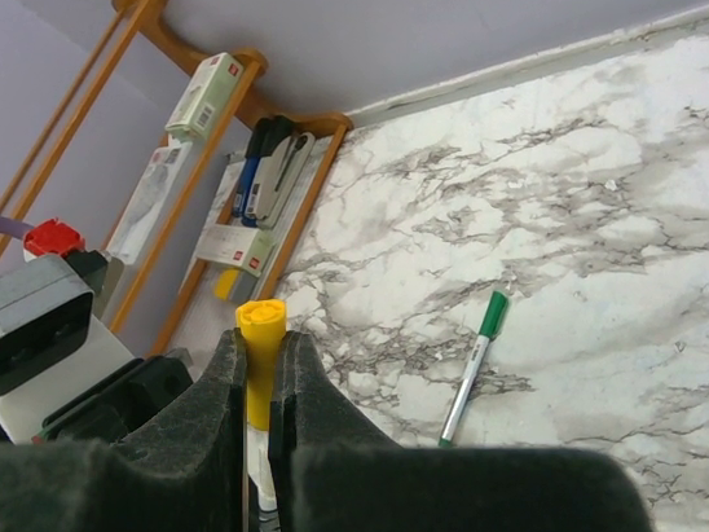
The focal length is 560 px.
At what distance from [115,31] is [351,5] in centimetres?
29.3

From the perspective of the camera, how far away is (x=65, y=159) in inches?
29.46

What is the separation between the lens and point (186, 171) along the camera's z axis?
0.679m

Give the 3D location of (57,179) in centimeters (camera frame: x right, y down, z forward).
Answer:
(-41.0, -12.0, 73.5)

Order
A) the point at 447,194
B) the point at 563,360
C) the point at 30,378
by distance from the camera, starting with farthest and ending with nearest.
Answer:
the point at 447,194 > the point at 563,360 > the point at 30,378

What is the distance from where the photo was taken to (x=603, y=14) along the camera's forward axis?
56.1cm

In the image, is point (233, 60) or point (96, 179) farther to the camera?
point (96, 179)

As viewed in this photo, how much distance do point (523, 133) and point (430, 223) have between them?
0.125 m

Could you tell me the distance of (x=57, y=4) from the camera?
70.5 centimetres

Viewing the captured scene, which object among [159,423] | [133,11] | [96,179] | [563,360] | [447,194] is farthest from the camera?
[96,179]

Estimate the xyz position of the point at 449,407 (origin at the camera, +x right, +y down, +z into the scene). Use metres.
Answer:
(0.080, 0.120, 0.487)

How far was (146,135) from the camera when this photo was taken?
845mm

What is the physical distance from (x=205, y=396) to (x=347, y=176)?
2.073ft

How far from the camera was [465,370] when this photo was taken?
492 mm

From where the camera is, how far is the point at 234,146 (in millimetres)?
842

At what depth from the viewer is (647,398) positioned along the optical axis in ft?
1.327

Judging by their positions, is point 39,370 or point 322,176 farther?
point 322,176

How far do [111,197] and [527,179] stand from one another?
1.882 feet

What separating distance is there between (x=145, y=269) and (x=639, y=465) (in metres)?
0.485

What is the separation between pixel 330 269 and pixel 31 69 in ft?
1.618

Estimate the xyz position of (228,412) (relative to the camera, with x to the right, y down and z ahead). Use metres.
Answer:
(-0.020, 0.024, 0.088)

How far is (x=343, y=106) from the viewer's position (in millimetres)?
773

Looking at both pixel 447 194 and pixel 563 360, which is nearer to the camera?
pixel 563 360
